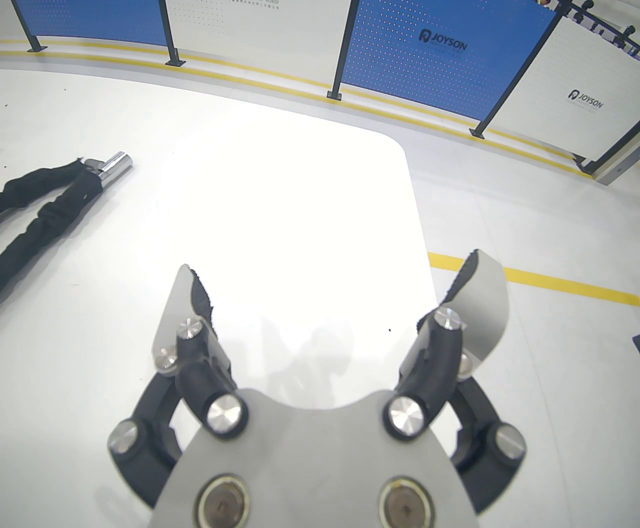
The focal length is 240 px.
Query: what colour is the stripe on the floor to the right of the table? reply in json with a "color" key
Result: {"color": "yellow"}
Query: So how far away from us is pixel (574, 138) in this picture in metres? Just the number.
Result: 2.14
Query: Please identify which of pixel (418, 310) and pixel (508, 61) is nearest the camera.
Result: pixel (418, 310)
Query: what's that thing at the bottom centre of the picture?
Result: a robot gripper
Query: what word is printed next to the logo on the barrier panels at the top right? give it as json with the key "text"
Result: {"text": "JOYSON"}
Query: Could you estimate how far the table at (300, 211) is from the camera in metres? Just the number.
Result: 0.29
